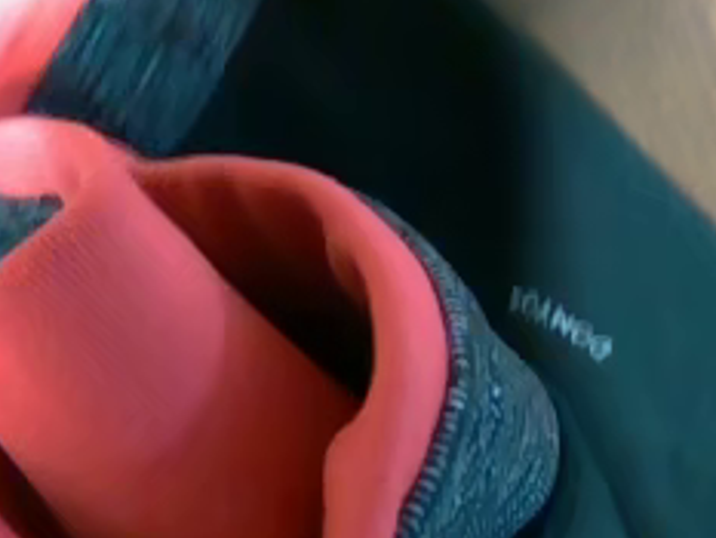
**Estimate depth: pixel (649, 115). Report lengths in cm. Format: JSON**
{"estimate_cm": 32.3}

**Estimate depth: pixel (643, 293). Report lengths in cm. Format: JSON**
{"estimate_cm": 33.7}

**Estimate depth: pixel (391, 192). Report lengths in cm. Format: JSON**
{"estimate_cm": 28.9}

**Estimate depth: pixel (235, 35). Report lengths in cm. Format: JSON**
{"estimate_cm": 26.0}

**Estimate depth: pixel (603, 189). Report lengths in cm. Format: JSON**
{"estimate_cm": 32.1}

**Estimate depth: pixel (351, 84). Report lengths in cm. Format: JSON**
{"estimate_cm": 27.9}

